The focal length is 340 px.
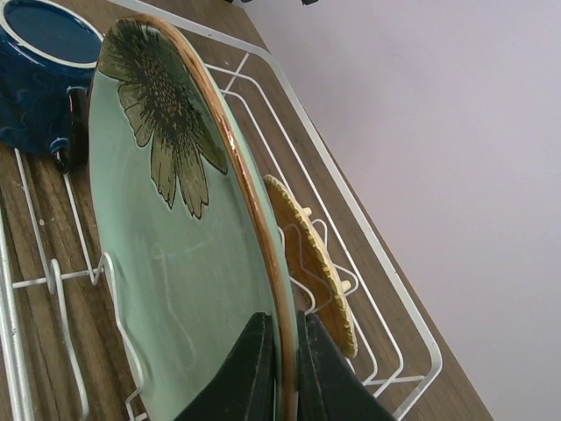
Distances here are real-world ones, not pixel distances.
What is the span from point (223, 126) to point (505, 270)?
558mm

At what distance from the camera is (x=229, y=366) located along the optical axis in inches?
2.51

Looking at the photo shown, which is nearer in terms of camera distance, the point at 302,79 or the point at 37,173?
the point at 37,173

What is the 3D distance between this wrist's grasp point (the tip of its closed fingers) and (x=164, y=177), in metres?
0.095

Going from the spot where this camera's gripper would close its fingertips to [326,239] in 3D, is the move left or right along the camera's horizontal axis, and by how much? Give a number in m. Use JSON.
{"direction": "right", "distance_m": 0.068}

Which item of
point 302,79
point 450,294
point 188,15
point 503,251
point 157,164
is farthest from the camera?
point 302,79

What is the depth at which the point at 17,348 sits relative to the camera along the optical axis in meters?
0.219

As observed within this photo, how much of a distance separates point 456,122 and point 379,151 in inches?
5.14

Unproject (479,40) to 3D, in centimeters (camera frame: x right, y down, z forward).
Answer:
(29.0, -24.4, 48.7)

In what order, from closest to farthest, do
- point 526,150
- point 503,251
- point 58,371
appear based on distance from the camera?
1. point 58,371
2. point 526,150
3. point 503,251

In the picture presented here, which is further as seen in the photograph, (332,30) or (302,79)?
(302,79)

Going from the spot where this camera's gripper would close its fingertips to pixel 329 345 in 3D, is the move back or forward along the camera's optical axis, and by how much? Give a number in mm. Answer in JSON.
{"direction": "back", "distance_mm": 23}

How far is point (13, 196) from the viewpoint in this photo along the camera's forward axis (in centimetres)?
26.6

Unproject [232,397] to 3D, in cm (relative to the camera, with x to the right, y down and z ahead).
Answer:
(-0.7, 3.0, 5.4)

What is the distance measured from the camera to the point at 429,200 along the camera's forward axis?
1.838 feet

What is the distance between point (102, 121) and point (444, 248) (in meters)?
0.532

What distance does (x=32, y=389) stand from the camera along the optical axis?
21.4 cm

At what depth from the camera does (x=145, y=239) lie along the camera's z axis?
0.186 meters

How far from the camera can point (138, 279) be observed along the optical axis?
0.198 m

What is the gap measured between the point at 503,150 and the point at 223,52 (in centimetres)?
47.8

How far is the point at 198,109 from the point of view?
11.3 cm

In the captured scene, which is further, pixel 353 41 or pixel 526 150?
pixel 353 41

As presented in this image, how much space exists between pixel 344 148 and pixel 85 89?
1.580ft

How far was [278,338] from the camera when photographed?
0.245 ft

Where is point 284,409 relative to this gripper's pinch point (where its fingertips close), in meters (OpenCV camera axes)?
(0.000, 0.009, -0.022)

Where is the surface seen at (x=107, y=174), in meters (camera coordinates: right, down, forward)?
(-0.099, -0.021, 0.196)
